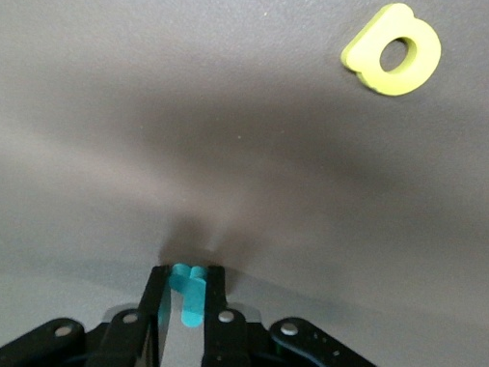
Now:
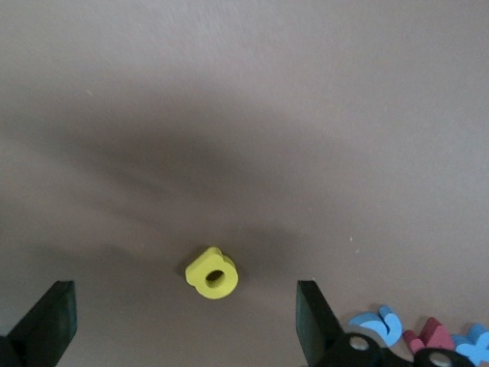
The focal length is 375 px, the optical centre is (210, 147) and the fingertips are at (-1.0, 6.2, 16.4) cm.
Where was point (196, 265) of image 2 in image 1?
[360, 35]
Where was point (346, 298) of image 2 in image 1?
out of view
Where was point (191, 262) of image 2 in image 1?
[354, 35]
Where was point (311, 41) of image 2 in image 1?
out of view
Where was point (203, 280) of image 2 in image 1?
[375, 60]
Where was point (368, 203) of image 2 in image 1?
out of view
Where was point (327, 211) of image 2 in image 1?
out of view
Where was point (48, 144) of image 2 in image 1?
out of view
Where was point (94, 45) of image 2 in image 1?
out of view
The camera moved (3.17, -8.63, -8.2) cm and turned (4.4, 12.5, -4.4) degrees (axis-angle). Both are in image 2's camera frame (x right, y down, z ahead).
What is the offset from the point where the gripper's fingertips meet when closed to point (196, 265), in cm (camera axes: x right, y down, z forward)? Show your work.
Same point in image 1: (360, 35)
Lens distortion: small
Without the rotation = (360, 35) rotated by (-4.4, -12.5, 4.4) degrees = (276, 79)
Shift in y = 79 - 265 = -186 px
Pixels from centre = 79 - 147 = -68 px
Depth = (focal length · move down - pixels from centre · move ahead) / shift = (375 · (-8.63) - (-68) · (-8.2)) / (-186) = (-3236.25 - 557.6) / (-186) = -3793.85 / (-186) = 20.4 cm
Right of the camera = (x - centre x) · depth / focal length = (196 - 210) · 20.4 / 375 = -0.8 cm
Down from the camera = (y - centre y) · depth / focal length = (265 - 147) · 20.4 / 375 = 6.4 cm
Offset = (right, down, depth) - fingertips = (-0.8, 6.4, 20.4) - (-1.0, 6.2, 16.4) = (0.2, 0.2, 4.0) cm
Between the fingers? no
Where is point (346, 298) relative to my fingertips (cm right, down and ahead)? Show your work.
Same point in image 1: out of view, so can't triangulate
Depth by eye ≈ 22.5 cm
Right of the camera ≈ 8.3 cm
Down from the camera ≈ 9.2 cm
Offset = (right, down, depth) - fingertips = (8.3, 9.2, 22.5) - (-1.0, 6.2, 16.4) = (9.3, 3.0, 6.1) cm
Between the fingers? no
